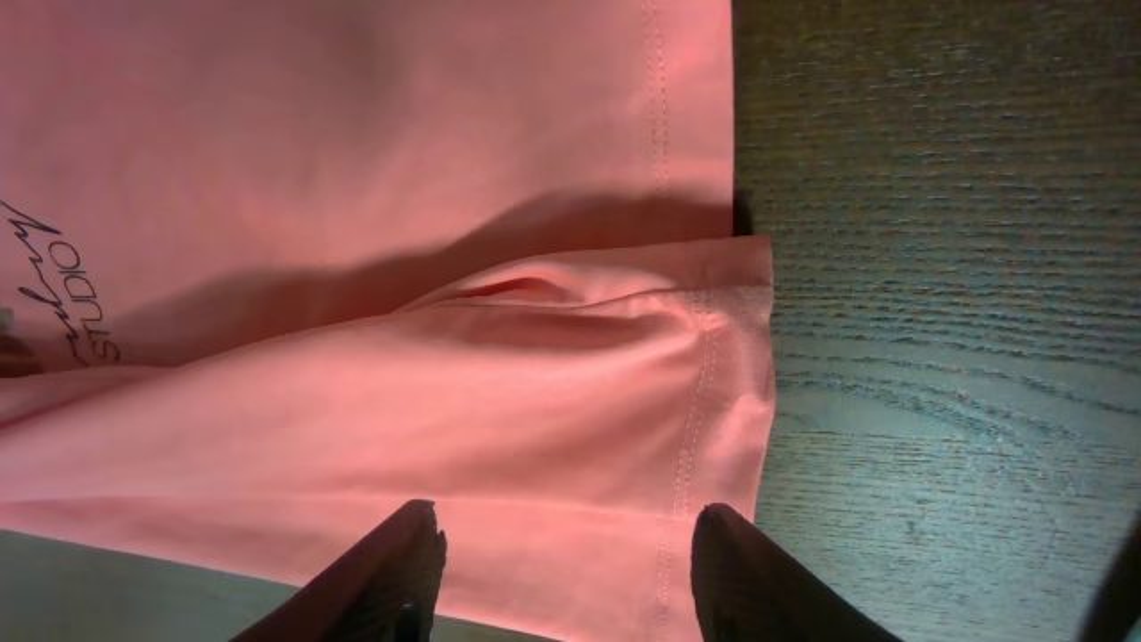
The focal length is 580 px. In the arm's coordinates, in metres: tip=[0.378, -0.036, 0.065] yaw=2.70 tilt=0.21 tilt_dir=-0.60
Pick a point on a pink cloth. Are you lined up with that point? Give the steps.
Pink cloth: pixel (394, 286)
Where the gripper would land: (613, 373)
Offset right in the image ≈ -0.065 m
Offset up in the image ≈ 0.014 m
Image right, in the arm's axes = (cos(yaw), sin(yaw)) = (cos(2.70), sin(2.70)) = (-0.904, 0.427)
Image up, in the arm's axes = (-sin(yaw), cos(yaw)) = (-0.427, -0.904)
Move = offset right × image right + offset up × image up = -0.065 × (-0.904, 0.427) + 0.014 × (-0.427, -0.904) = (0.053, -0.040) m
Goal = tip + move = (0.378, -0.036) + (0.053, -0.040) = (0.431, -0.076) m
Length of the move = √(0.053² + (-0.040)²) = 0.066 m
Lined up (within 0.02 m)? 0.066 ≥ 0.02, so no
